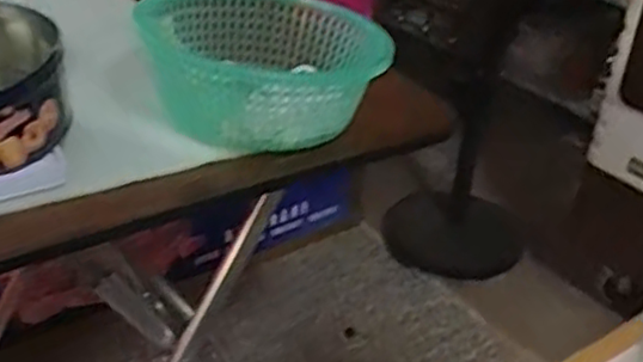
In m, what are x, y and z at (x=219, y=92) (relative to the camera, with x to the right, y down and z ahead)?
(-0.089, -0.077, 0.682)

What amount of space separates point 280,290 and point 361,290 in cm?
17.0

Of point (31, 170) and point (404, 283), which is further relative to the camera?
point (404, 283)

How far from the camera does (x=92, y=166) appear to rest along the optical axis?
664 millimetres

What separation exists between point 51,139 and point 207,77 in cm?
14.0

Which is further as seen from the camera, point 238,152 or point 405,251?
point 405,251

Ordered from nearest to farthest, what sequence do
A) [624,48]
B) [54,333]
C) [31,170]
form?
[31,170] < [624,48] < [54,333]

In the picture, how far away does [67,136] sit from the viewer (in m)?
0.682

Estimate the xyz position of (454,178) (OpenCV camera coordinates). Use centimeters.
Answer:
(29.4, -0.5, 174.6)

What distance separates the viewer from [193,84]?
2.206 ft

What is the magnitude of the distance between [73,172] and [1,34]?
0.171m

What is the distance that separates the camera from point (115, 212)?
2.178ft

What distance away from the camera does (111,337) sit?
5.205 feet

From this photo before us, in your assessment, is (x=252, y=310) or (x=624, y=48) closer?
(x=624, y=48)

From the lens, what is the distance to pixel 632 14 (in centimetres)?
135.0

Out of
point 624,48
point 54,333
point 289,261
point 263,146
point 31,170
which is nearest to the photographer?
point 31,170

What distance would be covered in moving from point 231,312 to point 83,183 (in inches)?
36.77

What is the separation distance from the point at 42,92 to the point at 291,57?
1.028 feet

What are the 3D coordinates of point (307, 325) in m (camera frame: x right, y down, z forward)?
(-0.027, 0.287, 1.560)

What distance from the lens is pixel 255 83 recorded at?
26.60 inches

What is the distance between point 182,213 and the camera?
659mm

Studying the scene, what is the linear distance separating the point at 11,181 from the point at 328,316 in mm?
1030

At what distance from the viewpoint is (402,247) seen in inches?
70.93
